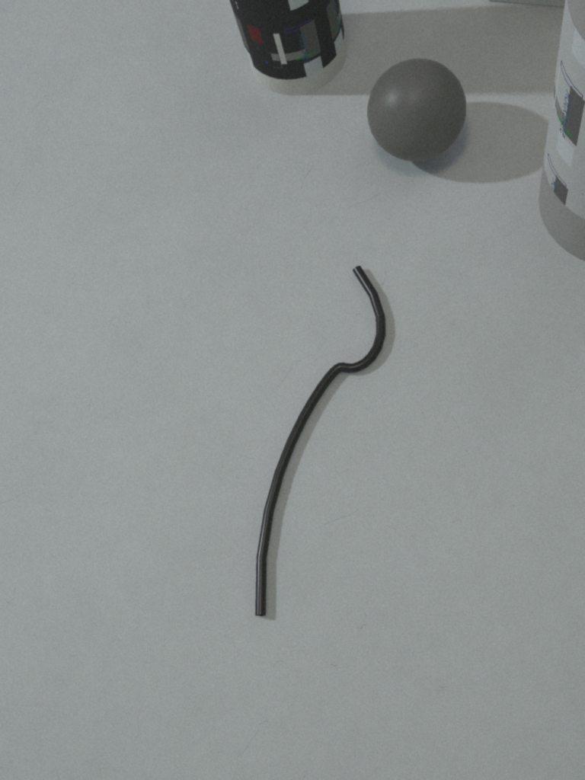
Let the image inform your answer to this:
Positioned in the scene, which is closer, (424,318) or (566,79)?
(566,79)

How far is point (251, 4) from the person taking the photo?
502 millimetres

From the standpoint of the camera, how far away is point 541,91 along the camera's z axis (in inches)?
21.17

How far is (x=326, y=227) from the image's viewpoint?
1.743 feet

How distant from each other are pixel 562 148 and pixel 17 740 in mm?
403

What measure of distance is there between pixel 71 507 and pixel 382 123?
10.88 inches

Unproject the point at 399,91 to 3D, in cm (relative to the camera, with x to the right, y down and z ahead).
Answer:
(5.9, -16.4, 49.0)

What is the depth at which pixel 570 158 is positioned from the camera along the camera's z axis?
429 millimetres

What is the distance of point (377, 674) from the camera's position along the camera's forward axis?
437mm

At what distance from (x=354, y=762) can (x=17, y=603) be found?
19.8 centimetres

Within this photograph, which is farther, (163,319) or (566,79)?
(163,319)

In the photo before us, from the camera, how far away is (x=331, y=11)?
1.724ft

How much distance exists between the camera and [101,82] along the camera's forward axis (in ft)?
1.976

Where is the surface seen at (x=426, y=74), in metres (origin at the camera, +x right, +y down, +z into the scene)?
(0.074, -0.173, 0.489)

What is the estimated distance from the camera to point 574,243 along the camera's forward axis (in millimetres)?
485

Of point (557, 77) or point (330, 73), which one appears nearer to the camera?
point (557, 77)

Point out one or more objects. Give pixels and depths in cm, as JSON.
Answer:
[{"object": "ball", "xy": [417, 110], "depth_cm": 48.8}]

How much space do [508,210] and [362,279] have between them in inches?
3.69
